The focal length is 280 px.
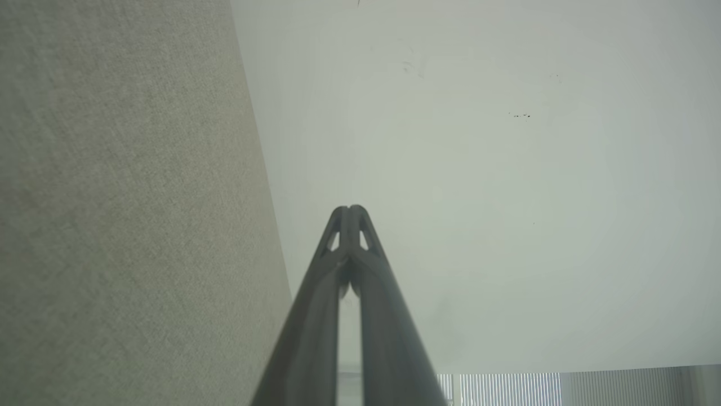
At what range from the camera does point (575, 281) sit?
0.837 metres

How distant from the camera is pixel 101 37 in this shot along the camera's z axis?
143mm

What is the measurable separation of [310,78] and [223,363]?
0.479 m

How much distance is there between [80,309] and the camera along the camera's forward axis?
134mm

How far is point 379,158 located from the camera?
24.94 inches

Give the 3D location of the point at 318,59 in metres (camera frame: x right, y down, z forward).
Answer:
(-0.075, -0.253, 0.519)

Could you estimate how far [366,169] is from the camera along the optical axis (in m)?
0.648

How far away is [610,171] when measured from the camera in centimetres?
65.5

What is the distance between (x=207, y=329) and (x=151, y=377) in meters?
0.065

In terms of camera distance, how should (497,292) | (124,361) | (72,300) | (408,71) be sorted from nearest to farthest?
(72,300)
(124,361)
(408,71)
(497,292)

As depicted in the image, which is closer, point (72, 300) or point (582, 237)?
point (72, 300)

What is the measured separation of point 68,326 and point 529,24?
0.691 meters

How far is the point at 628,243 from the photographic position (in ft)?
2.503

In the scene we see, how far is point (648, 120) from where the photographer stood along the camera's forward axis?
1.915 ft

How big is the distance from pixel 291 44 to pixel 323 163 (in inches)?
9.87

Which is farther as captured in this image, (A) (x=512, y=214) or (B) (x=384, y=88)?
(A) (x=512, y=214)

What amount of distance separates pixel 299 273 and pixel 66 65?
0.761m

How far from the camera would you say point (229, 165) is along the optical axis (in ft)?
0.953

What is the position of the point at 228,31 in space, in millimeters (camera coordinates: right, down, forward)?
(-143, -179, 299)

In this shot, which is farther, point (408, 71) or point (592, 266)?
point (592, 266)

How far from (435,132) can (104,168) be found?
56.2cm

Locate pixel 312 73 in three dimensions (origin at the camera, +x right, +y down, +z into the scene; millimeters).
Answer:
(-89, -231, 532)

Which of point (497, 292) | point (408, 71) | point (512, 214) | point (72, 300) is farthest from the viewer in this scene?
point (497, 292)
